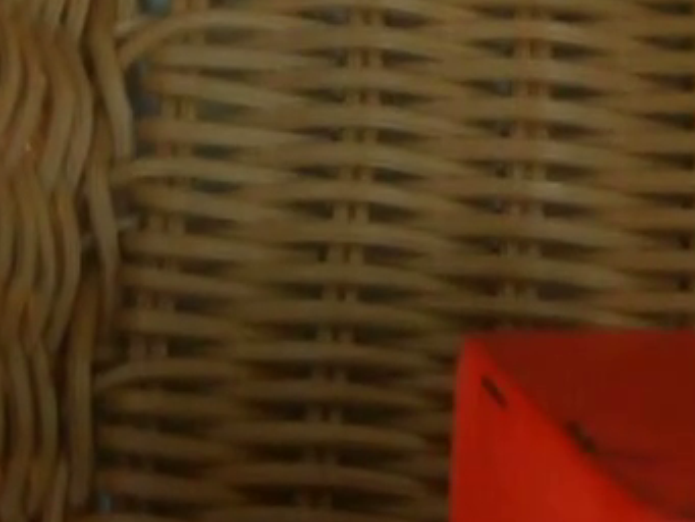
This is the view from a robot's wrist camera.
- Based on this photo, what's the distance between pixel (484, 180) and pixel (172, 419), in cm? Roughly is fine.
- 5 cm.
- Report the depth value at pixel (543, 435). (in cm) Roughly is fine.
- 10 cm.
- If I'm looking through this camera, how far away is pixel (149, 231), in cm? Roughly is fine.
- 17 cm.
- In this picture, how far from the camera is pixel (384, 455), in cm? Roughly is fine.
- 16 cm.
